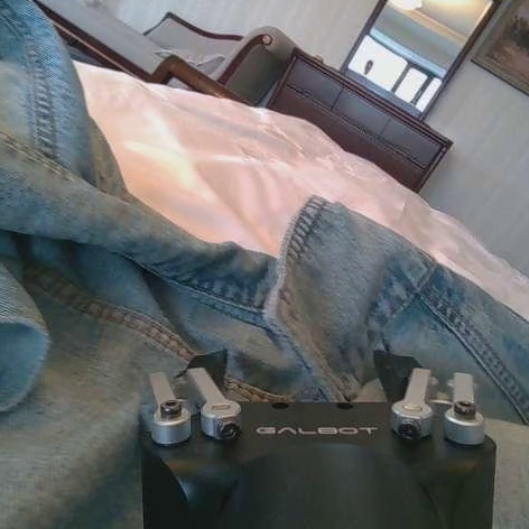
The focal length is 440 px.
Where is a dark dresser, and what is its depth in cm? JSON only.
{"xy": [373, 130], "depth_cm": 277.2}
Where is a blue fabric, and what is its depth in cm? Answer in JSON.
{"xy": [67, 293], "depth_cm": 20.2}
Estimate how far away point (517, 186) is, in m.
3.059
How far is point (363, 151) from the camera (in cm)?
281.5
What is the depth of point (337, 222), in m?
0.238
